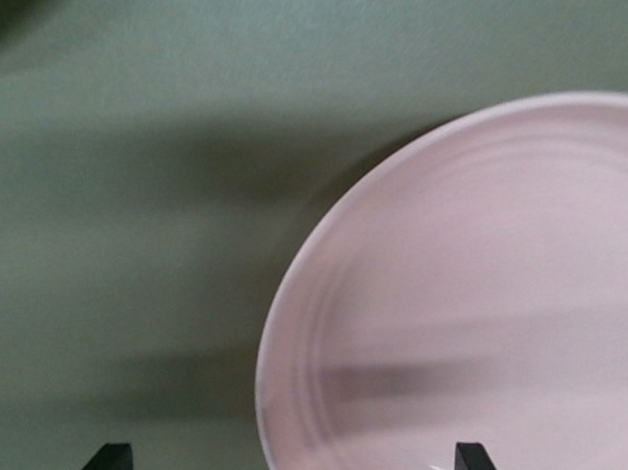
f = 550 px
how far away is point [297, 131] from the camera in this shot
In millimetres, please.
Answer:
180 millimetres
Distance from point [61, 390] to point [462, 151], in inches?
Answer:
6.6 inches
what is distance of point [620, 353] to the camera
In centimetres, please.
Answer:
20.5 centimetres
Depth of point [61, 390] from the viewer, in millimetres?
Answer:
203 millimetres
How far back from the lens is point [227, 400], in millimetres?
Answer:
208 millimetres
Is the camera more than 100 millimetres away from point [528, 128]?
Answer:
Yep
